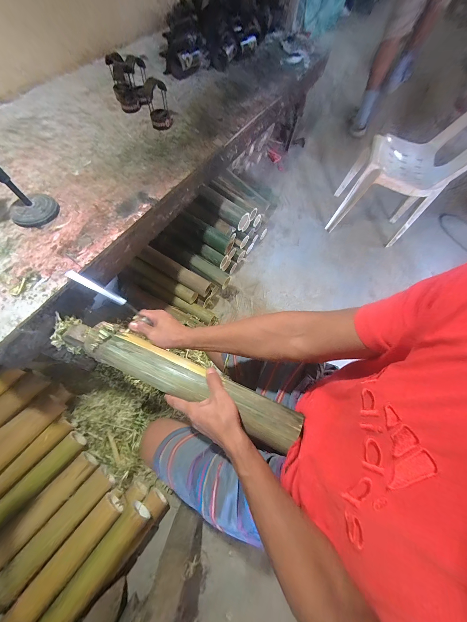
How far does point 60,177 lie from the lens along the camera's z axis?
26.07 inches

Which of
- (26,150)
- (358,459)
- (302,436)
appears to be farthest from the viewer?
(26,150)

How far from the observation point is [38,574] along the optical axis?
0.593 meters

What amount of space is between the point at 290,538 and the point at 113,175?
0.889 meters

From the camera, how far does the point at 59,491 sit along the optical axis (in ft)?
2.222

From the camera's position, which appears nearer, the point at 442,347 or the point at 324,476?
the point at 442,347

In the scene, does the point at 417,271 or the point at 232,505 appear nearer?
the point at 232,505

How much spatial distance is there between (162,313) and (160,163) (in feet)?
1.663

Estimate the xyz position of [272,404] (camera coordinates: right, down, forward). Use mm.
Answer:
(71, 173, 425)

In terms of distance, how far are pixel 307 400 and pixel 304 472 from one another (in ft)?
0.378

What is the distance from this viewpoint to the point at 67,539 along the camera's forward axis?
63.8 cm

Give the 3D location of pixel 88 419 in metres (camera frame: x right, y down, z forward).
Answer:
(-0.470, 0.351, 0.751)

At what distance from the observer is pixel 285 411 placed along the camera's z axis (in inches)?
16.58

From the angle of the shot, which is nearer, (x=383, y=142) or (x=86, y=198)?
(x=86, y=198)

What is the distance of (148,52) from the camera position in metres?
0.999

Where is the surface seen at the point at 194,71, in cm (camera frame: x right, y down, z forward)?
(-16.1, -99.4, 96.1)

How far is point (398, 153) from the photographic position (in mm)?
1315

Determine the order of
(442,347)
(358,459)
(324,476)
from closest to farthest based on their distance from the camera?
(442,347), (358,459), (324,476)

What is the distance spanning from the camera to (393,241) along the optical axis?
1426 mm

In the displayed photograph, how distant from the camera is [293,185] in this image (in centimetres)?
157.5

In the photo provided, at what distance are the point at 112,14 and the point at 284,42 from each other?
30.79 inches

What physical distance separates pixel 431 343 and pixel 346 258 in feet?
4.470

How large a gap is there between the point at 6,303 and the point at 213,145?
71.8 centimetres
